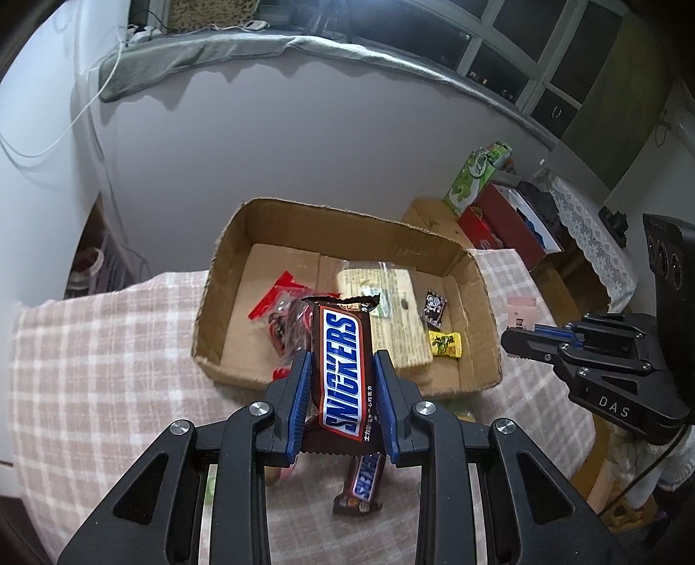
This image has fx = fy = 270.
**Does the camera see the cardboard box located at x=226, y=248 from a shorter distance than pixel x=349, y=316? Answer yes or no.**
no

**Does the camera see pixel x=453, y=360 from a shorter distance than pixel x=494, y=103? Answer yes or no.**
yes

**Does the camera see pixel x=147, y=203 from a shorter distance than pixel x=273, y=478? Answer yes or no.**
no

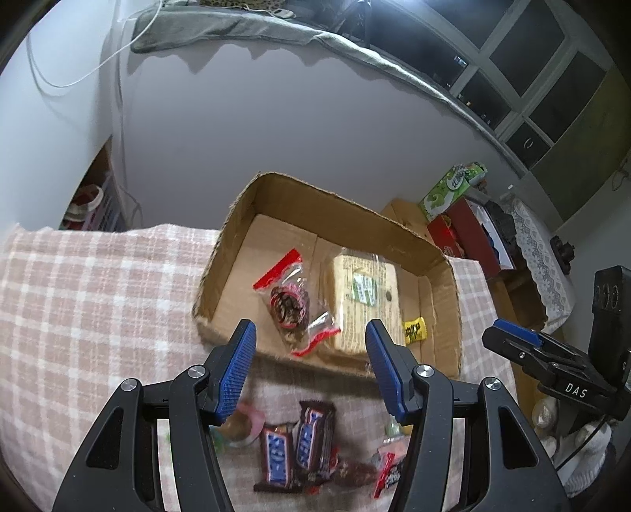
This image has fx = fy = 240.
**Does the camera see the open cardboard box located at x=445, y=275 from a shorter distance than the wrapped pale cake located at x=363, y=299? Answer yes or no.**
no

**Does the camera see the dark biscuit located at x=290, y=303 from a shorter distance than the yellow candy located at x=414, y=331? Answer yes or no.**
yes

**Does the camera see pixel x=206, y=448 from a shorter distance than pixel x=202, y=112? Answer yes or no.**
yes

